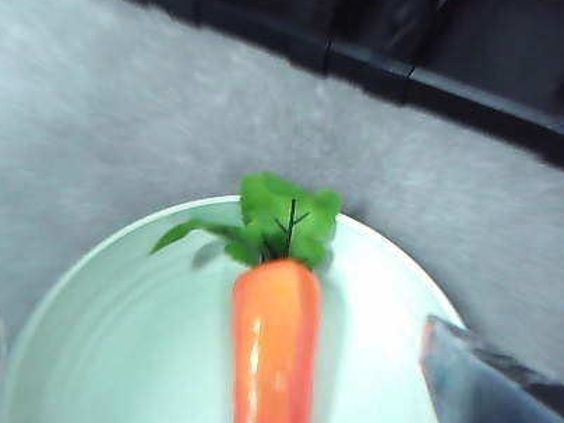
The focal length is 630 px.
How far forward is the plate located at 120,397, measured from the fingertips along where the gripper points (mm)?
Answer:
117
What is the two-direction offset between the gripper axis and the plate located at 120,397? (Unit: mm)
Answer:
left: 41; down: 106
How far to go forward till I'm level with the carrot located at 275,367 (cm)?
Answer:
9
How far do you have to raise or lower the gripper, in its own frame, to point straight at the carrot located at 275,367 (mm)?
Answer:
down: 70
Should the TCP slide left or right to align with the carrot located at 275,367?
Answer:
right
